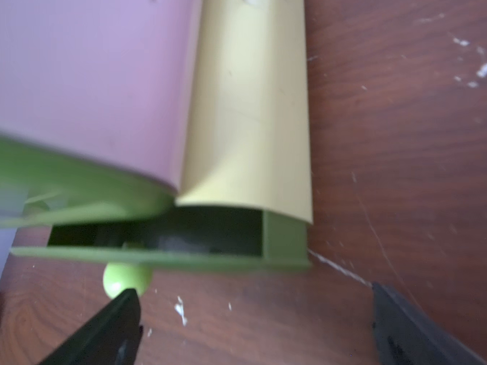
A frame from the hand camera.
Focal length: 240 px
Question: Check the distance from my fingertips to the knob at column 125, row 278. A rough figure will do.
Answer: 8 cm.

